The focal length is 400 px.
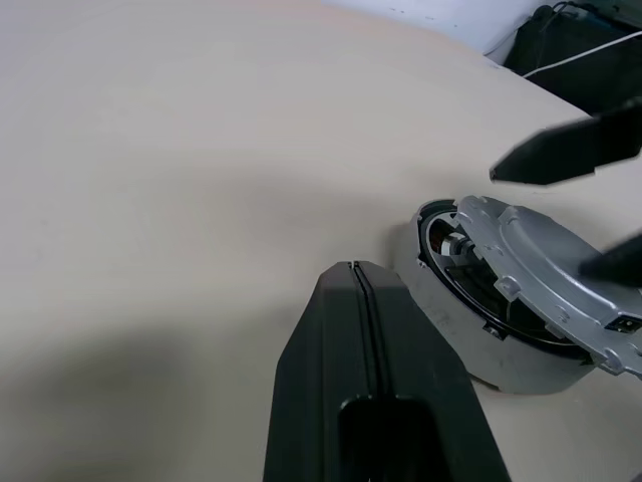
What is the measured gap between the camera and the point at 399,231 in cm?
20.0

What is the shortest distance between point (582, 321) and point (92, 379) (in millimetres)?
145

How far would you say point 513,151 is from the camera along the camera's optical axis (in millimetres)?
193

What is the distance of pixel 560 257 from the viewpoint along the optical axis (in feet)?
0.454

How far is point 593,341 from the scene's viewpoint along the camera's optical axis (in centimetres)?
11.9

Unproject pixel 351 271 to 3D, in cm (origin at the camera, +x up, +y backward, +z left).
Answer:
(-0.5, -8.8, -0.7)

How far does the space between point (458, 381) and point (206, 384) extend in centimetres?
7.6

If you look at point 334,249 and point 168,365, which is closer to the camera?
point 168,365

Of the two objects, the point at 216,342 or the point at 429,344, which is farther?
the point at 216,342

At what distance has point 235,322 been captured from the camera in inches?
5.12

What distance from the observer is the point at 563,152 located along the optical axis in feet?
0.604

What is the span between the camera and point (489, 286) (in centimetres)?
14.3

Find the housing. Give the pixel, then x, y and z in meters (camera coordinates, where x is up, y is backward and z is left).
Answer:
(471,332), at (-0.031, -0.141, -0.054)

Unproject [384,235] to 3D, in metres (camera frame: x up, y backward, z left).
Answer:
(0.006, -0.192, -0.031)

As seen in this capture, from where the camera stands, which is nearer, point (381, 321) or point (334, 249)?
point (381, 321)

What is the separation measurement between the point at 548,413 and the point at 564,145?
11.9 cm

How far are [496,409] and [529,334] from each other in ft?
0.106

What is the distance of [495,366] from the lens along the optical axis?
5.56 inches
